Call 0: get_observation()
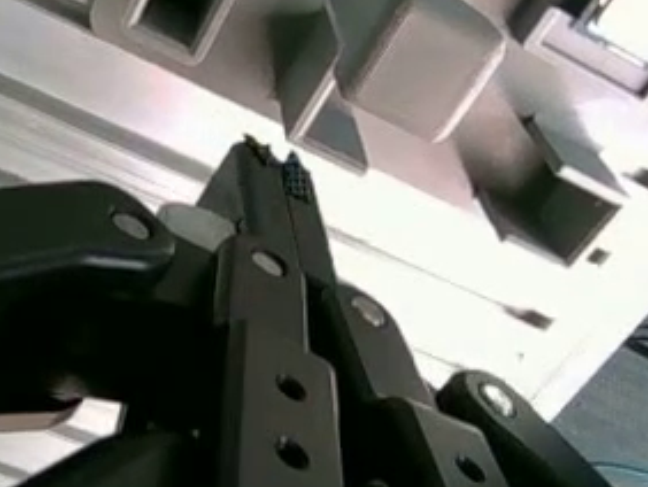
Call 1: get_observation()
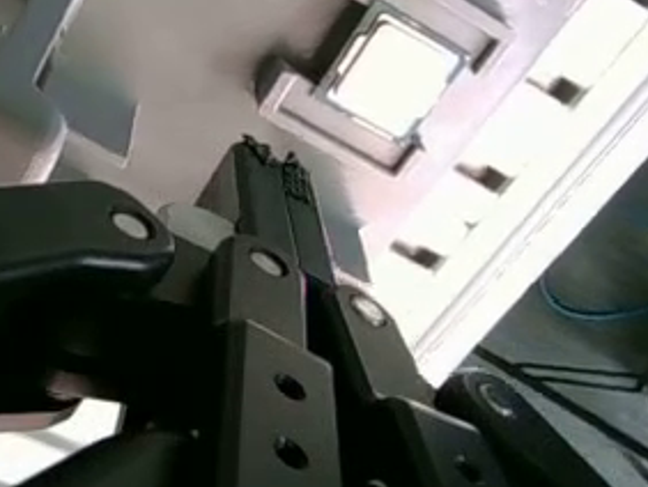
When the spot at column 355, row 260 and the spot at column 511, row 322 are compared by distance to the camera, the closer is the spot at column 355, row 260.
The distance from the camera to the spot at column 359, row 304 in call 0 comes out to 0.132 m.
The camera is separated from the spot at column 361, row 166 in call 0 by 0.332 m.
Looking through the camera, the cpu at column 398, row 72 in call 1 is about 0.299 m away.
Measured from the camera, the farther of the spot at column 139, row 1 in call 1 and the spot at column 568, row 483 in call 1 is the spot at column 139, row 1 in call 1.
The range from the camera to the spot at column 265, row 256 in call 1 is 0.127 m.
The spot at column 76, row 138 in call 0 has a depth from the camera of 0.360 m.
